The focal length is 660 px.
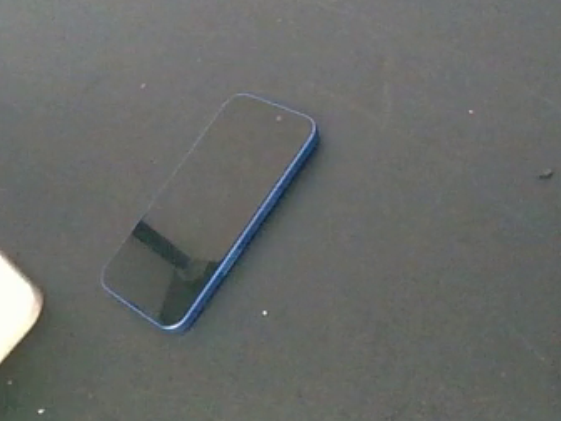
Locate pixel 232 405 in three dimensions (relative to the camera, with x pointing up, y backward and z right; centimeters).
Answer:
(-9.7, -32.1, -2.4)

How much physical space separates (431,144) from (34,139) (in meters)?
0.287

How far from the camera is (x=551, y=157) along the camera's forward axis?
1.080 ft

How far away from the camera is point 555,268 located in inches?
11.80

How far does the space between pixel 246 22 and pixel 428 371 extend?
27.9 centimetres

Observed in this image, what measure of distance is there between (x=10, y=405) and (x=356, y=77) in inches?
10.95

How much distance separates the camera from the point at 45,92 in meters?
0.502

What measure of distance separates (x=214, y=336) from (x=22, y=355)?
12.5 centimetres

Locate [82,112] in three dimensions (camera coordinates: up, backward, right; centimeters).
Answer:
(6.9, -47.6, -14.0)

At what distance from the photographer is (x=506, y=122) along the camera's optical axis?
1.145 feet

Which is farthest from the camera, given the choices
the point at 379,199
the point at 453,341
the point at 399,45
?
the point at 399,45

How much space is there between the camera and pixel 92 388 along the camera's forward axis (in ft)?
1.166

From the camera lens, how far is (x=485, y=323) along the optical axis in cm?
29.8

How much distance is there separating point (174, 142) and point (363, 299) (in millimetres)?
174

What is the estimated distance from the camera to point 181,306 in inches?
13.95

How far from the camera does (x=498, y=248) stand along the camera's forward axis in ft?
1.032

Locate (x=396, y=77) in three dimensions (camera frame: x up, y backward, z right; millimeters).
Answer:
(78, -391, 69)

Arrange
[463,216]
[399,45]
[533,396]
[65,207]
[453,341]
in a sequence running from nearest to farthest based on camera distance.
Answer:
[533,396] < [453,341] < [463,216] < [399,45] < [65,207]

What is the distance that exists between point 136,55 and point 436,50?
0.722 ft

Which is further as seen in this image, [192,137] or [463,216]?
[192,137]

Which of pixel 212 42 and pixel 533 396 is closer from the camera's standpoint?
pixel 533 396

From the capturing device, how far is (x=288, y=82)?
0.420 m

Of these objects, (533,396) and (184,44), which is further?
(184,44)
